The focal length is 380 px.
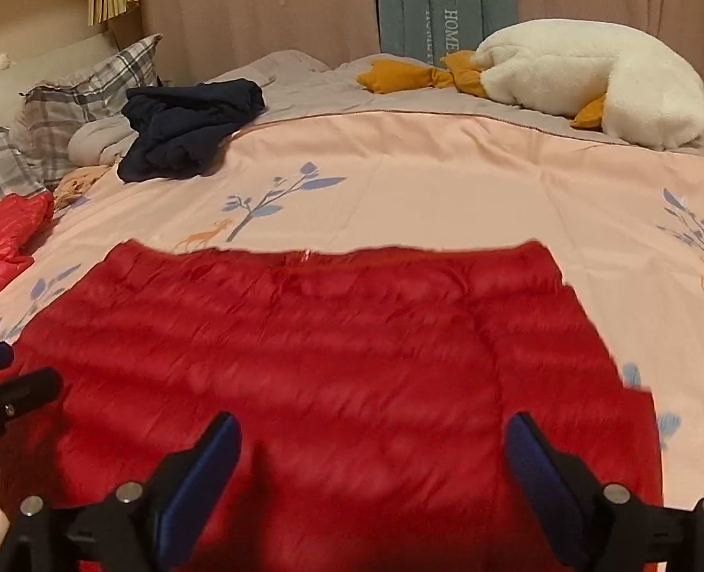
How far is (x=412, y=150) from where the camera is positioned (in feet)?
1.852

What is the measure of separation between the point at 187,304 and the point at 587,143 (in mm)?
585

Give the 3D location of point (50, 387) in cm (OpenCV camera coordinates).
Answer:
(-15.3, 4.7, 14.3)

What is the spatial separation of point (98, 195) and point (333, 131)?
1.742ft

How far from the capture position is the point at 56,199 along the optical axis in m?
0.700

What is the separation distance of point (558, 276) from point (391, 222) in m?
0.226

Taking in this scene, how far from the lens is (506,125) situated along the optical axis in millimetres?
515

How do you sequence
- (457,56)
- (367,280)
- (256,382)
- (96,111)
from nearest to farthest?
(256,382)
(367,280)
(457,56)
(96,111)

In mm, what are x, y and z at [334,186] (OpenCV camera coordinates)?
(-26, -140, 522)

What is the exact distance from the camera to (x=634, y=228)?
0.367 m

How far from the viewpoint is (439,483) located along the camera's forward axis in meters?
0.120

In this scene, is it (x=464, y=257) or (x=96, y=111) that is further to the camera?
(x=96, y=111)

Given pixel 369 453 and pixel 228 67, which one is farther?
pixel 228 67

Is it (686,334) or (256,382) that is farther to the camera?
(686,334)

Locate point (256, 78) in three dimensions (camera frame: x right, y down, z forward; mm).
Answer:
(-320, -684, 1099)

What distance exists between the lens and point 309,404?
0.471 ft

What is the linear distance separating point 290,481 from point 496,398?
0.088 m

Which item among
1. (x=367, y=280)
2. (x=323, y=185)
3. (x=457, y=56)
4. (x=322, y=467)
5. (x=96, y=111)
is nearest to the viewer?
(x=322, y=467)

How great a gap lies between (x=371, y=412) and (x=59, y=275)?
545 millimetres

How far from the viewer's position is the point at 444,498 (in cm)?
11.7

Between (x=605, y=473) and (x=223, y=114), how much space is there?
74.2 cm

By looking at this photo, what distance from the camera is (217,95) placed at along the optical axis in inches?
24.54

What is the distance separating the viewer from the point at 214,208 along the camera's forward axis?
0.519m
